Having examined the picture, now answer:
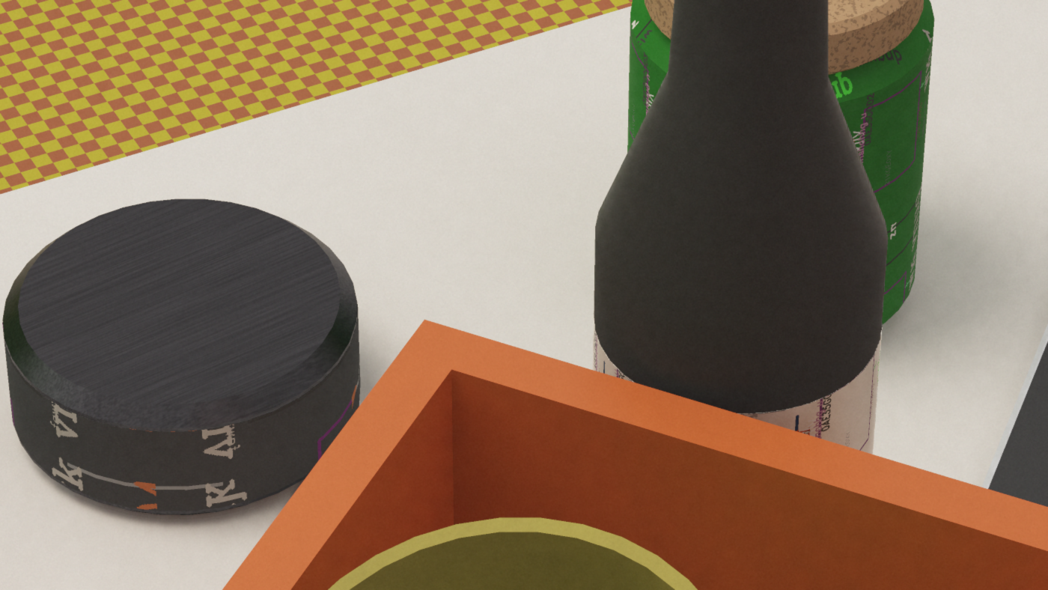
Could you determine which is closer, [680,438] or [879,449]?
[680,438]

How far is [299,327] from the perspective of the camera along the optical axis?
100.1cm

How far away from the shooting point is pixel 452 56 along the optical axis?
2424 mm

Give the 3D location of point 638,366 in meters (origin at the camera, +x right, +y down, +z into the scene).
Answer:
(0.023, 0.015, 0.860)

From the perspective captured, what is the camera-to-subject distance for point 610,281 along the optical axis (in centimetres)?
85.6

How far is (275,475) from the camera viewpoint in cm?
99.8

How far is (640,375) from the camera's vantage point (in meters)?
0.860

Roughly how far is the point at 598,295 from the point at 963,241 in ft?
0.775

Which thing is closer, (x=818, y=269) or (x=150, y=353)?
(x=818, y=269)

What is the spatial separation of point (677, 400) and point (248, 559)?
0.317 ft

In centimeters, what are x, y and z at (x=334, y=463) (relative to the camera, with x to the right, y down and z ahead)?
(-3.8, 3.3, 83.7)

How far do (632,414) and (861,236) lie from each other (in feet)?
0.192

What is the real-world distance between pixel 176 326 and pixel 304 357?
0.108 feet

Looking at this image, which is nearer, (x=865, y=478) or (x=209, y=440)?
(x=865, y=478)

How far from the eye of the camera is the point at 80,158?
2.350 metres

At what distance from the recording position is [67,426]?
989 mm

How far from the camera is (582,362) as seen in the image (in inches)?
41.13

